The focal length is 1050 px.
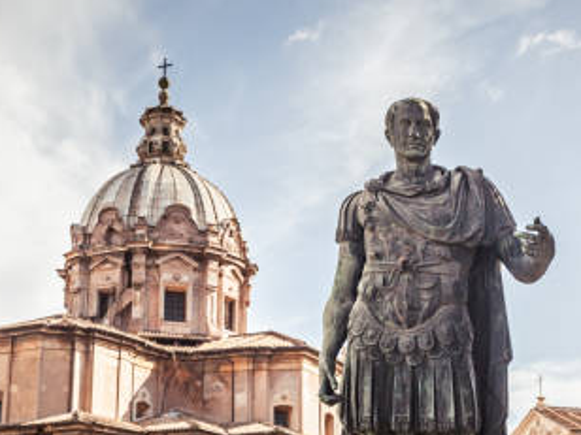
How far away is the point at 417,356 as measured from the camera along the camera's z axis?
6849 mm

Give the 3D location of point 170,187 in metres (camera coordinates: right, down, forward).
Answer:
(-5.89, -1.48, 51.89)

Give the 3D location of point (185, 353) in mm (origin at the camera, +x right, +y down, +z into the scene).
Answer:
(-4512, 5857, 45261)

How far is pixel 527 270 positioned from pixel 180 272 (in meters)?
42.5

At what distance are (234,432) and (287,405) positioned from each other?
150 inches

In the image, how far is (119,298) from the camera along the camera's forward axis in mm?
48237

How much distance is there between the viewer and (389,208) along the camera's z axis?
24.0ft

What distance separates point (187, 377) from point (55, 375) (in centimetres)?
665

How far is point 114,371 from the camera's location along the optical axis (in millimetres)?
42284

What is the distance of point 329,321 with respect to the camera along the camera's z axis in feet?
24.4

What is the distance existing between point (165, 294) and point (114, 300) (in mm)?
2340

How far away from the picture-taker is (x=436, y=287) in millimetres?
7019

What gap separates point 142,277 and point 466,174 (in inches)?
1648

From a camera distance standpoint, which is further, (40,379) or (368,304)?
(40,379)

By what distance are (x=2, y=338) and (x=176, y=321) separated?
366 inches

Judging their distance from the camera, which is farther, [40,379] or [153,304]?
[153,304]

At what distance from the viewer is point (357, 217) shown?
294 inches

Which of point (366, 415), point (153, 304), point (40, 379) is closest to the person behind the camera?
point (366, 415)

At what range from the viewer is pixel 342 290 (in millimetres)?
7471

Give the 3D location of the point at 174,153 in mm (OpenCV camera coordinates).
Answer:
(-6076, -3351, 55322)

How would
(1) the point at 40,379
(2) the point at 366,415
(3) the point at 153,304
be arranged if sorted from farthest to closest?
(3) the point at 153,304
(1) the point at 40,379
(2) the point at 366,415

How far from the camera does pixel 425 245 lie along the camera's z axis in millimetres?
7121

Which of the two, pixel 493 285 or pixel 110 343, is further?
pixel 110 343
